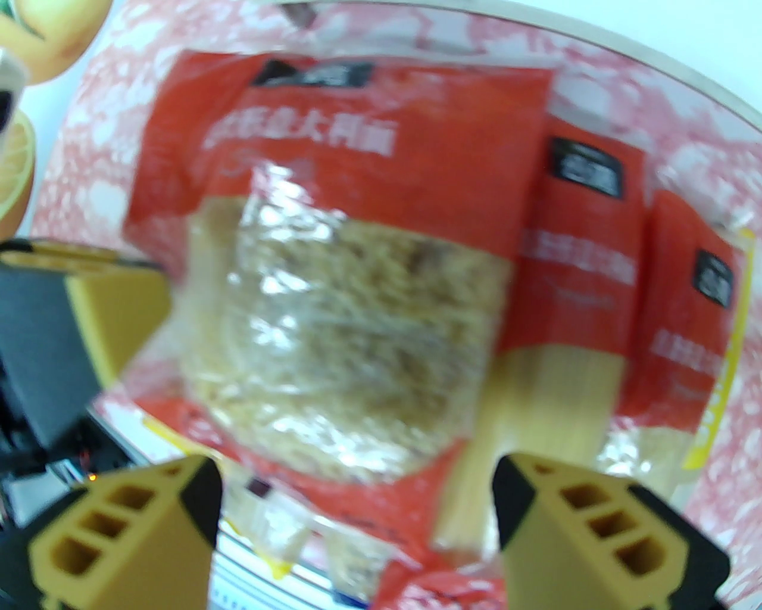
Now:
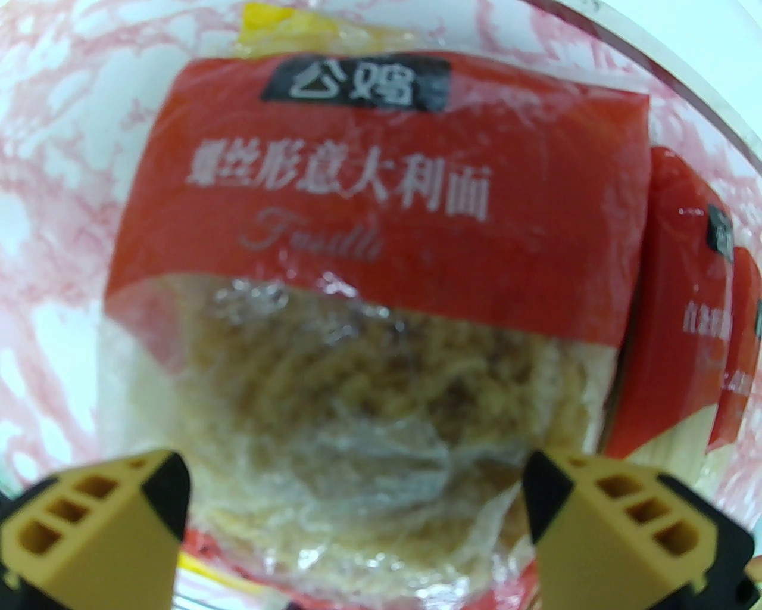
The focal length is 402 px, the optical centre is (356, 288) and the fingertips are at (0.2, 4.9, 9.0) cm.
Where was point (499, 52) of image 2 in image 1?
[427, 52]
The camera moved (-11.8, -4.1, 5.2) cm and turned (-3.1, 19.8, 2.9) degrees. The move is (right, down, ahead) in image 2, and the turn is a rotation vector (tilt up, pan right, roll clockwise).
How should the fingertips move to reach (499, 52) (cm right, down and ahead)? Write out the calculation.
In image 1: (427, 52)
Lens distortion: too large to triangulate
Depth by eye ≈ 18.0 cm
Right of the camera ≈ 7.9 cm
Down from the camera ≈ -13.1 cm
From the fingertips = (right, down, depth) − fingertips = (7.9, -13.1, 18.0) − (0.2, 4.9, 9.0) = (7.7, -18.0, 9.0) cm
Between the fingers? no
